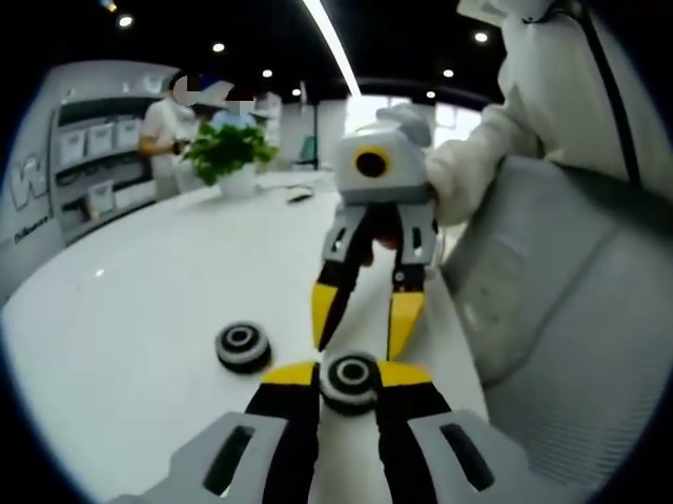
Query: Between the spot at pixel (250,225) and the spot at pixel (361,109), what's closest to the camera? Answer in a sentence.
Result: Of the spot at pixel (250,225) and the spot at pixel (361,109), the lower depth value goes to the spot at pixel (250,225).
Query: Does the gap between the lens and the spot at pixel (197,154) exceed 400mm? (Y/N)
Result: Y
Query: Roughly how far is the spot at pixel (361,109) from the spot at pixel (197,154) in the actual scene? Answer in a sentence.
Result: In the real scene, the spot at pixel (361,109) and the spot at pixel (197,154) are separated by 4926mm, point to point.
